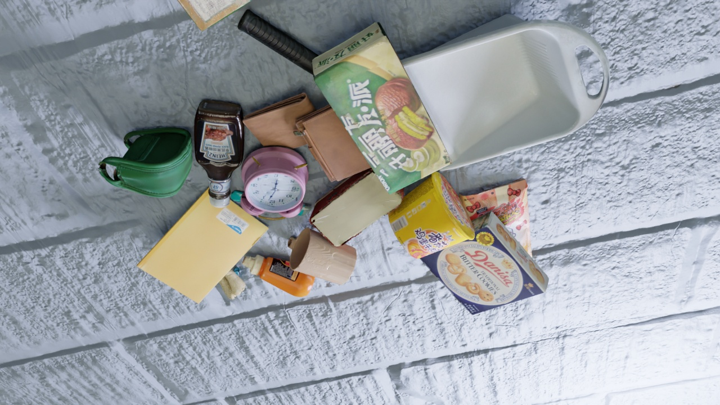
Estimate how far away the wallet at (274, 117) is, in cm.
84.4
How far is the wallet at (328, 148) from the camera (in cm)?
83.3
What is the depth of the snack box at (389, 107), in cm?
76.4
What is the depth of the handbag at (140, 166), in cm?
82.0
